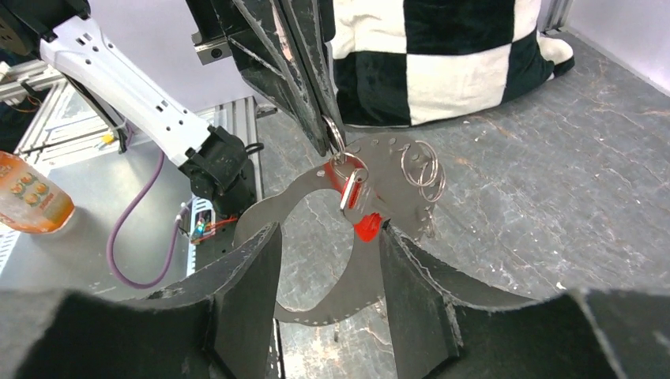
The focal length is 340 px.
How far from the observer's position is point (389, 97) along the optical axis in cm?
59.2

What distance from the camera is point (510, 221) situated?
0.477 meters

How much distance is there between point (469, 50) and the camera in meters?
0.513

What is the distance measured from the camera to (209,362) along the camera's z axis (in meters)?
0.064

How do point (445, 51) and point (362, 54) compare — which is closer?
point (445, 51)

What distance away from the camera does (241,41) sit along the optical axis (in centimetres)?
17.0

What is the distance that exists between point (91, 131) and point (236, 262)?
3.003 feet

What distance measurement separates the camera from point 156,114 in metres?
0.430

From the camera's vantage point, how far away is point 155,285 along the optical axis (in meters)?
0.511

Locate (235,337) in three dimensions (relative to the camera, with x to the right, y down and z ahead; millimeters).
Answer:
(-23, 34, 79)

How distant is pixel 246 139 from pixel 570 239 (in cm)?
57.0

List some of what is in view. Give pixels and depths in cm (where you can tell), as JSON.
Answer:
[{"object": "red key", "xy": [353, 189], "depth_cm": 15.3}, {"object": "keyring", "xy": [364, 163]}]

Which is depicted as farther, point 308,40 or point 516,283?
point 516,283

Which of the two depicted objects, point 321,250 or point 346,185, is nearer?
point 346,185

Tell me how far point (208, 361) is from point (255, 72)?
0.501ft

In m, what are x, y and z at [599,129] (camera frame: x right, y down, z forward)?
(0.432, -0.099, 0.549)

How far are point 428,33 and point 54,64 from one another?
485mm

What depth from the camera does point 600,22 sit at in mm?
682
